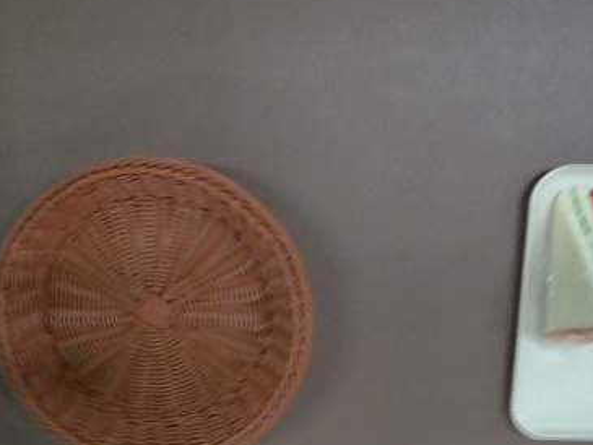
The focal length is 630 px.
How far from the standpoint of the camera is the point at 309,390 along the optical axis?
2.050ft

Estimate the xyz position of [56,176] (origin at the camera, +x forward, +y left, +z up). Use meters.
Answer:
(0.594, 0.233, 0.045)

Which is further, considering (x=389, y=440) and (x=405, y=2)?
(x=389, y=440)

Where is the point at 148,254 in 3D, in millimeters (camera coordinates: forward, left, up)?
(594, 143, -31)

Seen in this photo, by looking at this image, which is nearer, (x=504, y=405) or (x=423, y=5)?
(x=423, y=5)

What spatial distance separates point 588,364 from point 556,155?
20.6 cm

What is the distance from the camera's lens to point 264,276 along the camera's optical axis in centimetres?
59.4

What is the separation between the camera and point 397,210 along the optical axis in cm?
61.1

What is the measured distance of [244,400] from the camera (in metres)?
0.60

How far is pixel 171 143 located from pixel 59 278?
0.556 feet

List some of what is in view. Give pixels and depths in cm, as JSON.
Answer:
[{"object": "basket", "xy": [150, 315], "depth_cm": 60.1}]

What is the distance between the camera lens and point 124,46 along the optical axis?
1.923 feet

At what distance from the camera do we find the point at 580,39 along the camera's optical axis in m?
0.60

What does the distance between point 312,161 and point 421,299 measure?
0.558 ft

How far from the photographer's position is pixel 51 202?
54.3cm

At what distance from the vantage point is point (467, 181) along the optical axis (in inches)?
24.07

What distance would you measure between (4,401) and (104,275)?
178 mm
